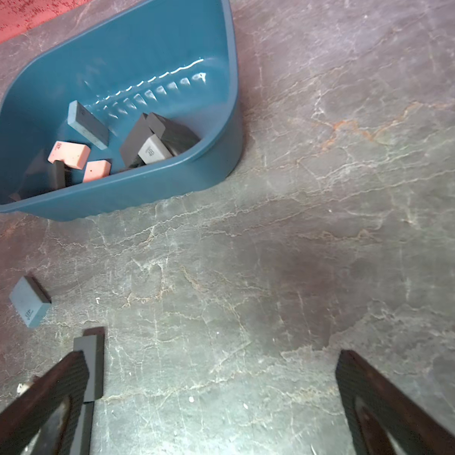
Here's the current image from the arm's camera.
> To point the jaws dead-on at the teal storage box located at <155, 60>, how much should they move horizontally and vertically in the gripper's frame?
Left by 6.0 centimeters; up by 11.0 centimeters.
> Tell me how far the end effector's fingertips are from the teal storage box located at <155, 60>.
27.6 centimeters.
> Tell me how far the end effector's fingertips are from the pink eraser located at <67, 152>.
27.7 centimeters.
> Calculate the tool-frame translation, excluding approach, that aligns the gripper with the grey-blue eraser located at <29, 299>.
Left by 17.6 centimeters; down by 8.3 centimeters.
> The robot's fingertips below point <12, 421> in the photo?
No.
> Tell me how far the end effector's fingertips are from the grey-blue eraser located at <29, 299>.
23.2 centimeters.
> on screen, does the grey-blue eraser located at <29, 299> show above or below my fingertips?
Above.
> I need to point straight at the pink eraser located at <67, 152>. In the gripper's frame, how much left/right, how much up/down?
Left by 16.2 centimeters; up by 2.7 centimeters.
